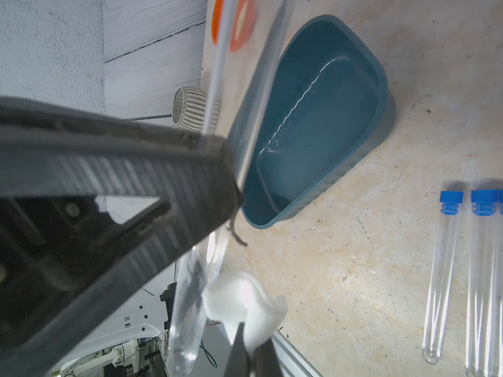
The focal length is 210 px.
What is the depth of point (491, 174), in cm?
18.2
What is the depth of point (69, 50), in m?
0.457
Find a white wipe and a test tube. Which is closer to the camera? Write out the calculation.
White wipe: pixel (243, 306), depth ≈ 8.5 cm
Test tube: pixel (450, 200), depth ≈ 19.3 cm
Comparison: 8.5 < 19.3
Answer: white wipe
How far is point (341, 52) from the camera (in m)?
0.269
